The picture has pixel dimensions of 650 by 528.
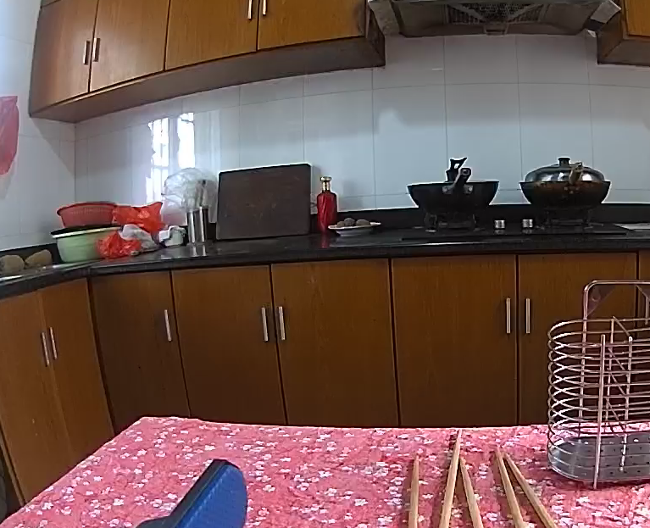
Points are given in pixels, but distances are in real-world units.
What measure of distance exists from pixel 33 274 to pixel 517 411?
1709 mm

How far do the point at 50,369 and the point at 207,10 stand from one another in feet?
4.560

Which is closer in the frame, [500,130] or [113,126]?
[500,130]

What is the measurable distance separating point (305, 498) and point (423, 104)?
1.860 metres

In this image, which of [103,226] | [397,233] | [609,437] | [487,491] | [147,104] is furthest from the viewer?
[147,104]

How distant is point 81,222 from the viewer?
6.985 ft

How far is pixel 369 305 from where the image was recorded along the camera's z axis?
1568mm

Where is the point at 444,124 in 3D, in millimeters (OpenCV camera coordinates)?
(458, -566, 2010)

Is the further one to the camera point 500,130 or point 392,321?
point 500,130

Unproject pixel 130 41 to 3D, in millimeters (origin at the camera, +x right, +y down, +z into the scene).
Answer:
(-854, -908, 1939)

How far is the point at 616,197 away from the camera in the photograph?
1849 mm

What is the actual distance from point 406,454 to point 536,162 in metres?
1.731

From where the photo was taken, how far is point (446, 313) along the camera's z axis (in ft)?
4.968

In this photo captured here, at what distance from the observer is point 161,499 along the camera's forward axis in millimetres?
430

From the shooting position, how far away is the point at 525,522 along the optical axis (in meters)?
0.333

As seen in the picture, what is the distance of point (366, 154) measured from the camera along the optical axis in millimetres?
2104

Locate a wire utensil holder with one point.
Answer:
(629, 392)

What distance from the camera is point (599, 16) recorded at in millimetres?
1603
